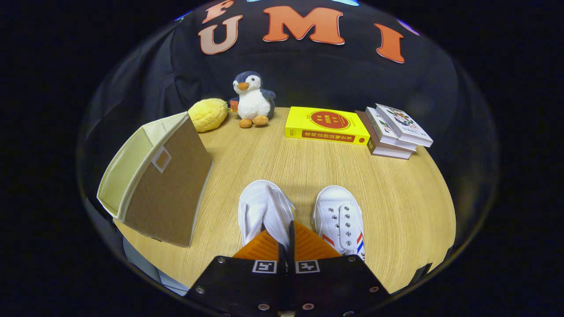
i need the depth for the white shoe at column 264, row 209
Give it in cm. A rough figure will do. 14 cm
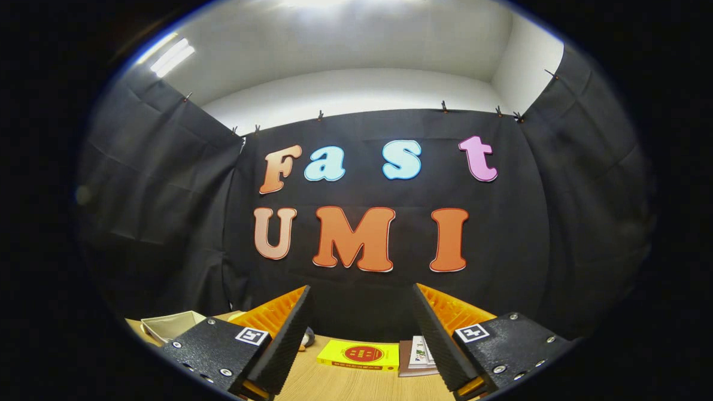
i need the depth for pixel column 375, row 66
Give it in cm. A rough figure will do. 194 cm
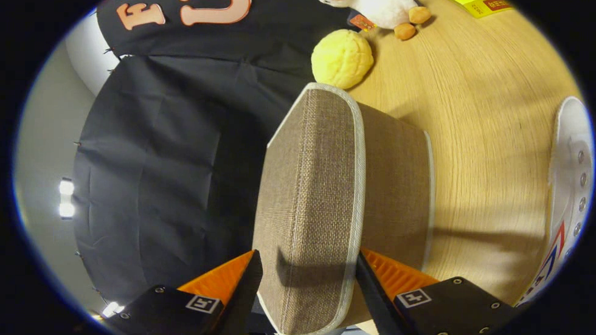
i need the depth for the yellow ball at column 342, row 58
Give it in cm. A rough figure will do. 36 cm
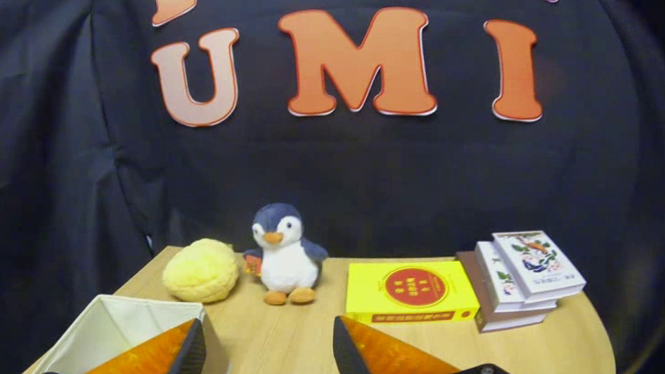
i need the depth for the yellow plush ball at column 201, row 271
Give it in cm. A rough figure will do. 54 cm
